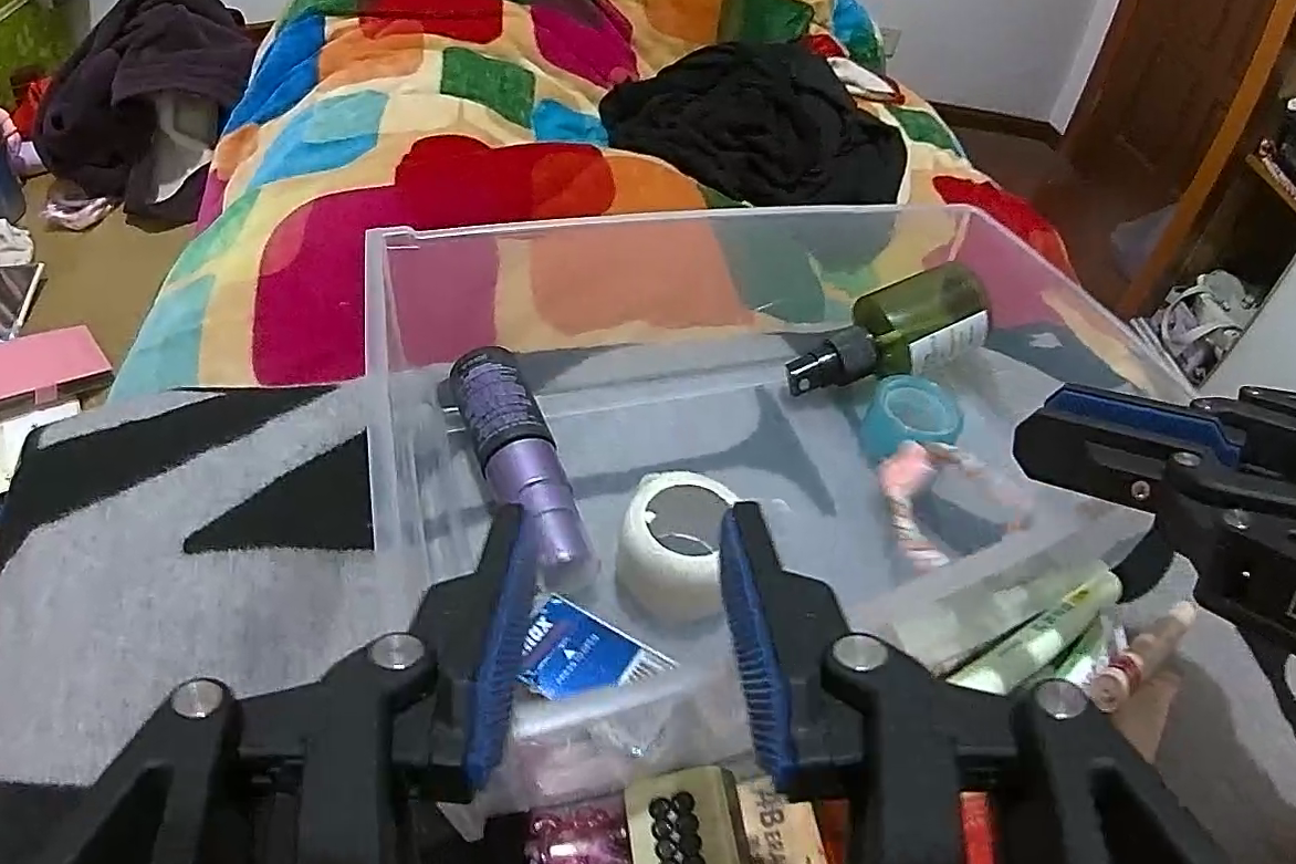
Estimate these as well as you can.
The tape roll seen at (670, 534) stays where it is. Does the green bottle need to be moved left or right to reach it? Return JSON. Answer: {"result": "left"}
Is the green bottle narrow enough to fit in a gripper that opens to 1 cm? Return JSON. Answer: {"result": false}
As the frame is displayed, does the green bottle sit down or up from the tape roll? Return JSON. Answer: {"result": "up"}
